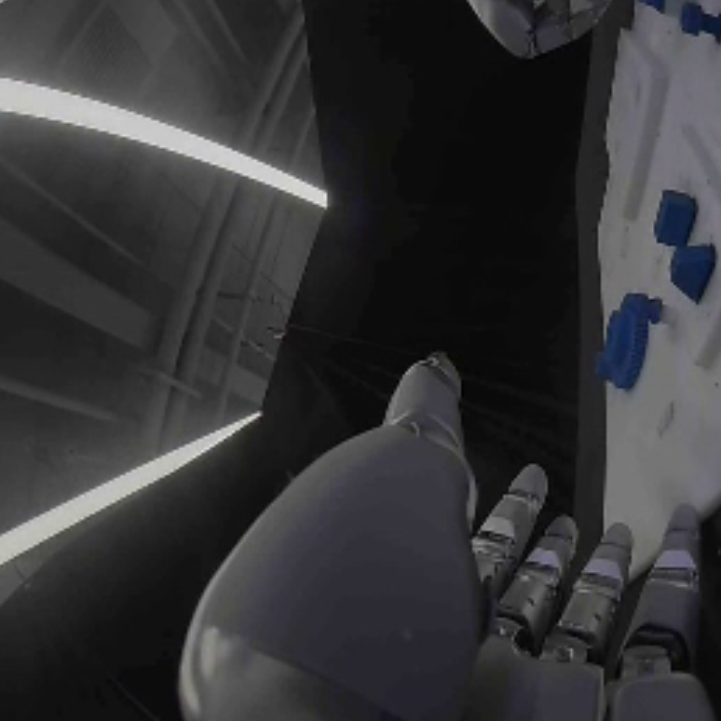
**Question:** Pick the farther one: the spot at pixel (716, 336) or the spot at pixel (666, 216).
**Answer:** the spot at pixel (666, 216)

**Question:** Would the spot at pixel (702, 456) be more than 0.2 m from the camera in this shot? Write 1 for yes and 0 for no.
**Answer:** 0

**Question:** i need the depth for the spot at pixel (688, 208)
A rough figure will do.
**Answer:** approximately 0.11 m

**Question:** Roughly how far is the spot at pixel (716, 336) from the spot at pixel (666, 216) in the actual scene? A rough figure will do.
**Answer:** approximately 0.05 m

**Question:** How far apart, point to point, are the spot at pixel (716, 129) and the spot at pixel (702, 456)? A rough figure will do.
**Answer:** approximately 0.10 m

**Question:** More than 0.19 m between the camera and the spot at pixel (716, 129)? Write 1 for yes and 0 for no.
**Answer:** 0

